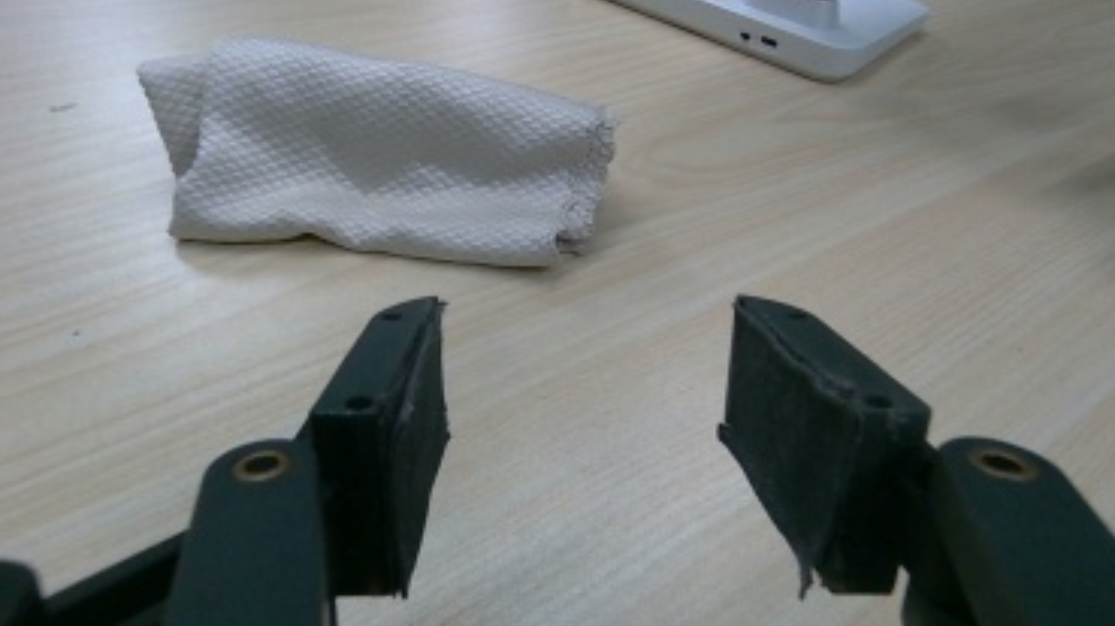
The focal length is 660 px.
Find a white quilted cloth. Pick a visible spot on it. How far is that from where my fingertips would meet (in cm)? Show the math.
Where the fingertips would meet: pixel (589, 343), depth ≈ 11.4 cm
White quilted cloth: pixel (409, 158), depth ≈ 20.7 cm
Forward = object depth - fingertip depth = 20.7 - 11.4 = 9.3 cm
Right of the fingertips ≈ -4.9 cm
Down from the fingertips ≈ -5.2 cm
Distance = sqrt(forward^2 + right^2 + down^2) = sqrt(9.3^2 + (-4.9)^2 + (-5.2)^2) = 11.7 cm
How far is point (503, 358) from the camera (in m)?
0.175
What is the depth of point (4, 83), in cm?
26.1
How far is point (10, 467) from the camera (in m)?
0.142
